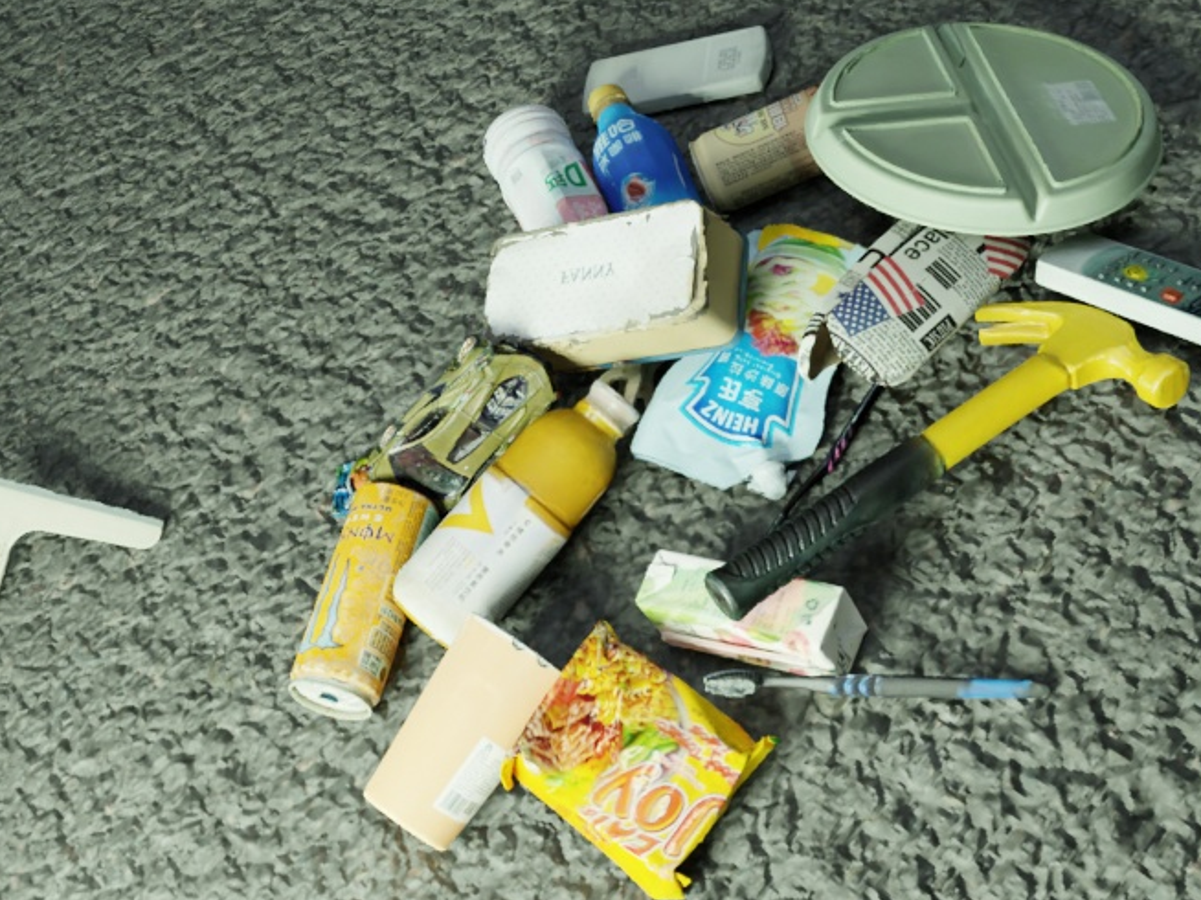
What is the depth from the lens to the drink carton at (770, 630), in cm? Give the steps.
Edges: (636, 592), (862, 639)
True span across the view ≈ 13.3 cm
Span in the image = √((862 - 636)² + (639 - 592)²) = 231 px
Focal length ≈ 1690 px
Depth = focal length · true span / span in the image = 1690 · 13.3 / 231 = 97.3 cm
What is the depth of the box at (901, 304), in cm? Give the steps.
Edges: (801, 363), (1030, 243)
True span across the view ≈ 15.9 cm
Span in the image = √((1030 - 801)² + (363 - 243)²) = 259 px
Depth = focal length · true span / span in the image = 1690 · 15.9 / 259 = 103.7 cm
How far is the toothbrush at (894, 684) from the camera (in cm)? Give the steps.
Edges: (703, 682), (1045, 686)
True span across the view ≈ 18.7 cm
Span in the image = √((1045 - 703)² + (686 - 682)²) = 342 px
Depth = focal length · true span / span in the image = 1690 · 18.7 / 342 = 92.4 cm
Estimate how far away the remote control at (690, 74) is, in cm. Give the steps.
Edges: (585, 97), (771, 56)
True span across the view ≈ 14.6 cm
Span in the image = √((771 - 585)² + (97 - 56)²) = 190 px
Depth = focal length · true span / span in the image = 1690 · 14.6 / 190 = 129.9 cm
